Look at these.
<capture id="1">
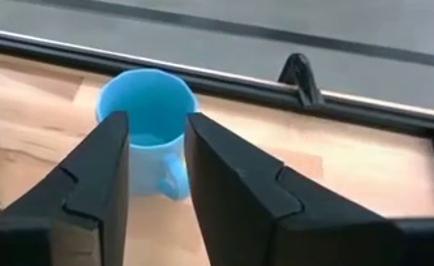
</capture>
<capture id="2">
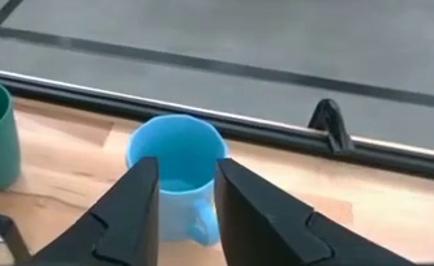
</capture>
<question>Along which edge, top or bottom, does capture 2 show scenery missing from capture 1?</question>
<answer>top</answer>
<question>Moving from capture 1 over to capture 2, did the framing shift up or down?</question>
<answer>up</answer>
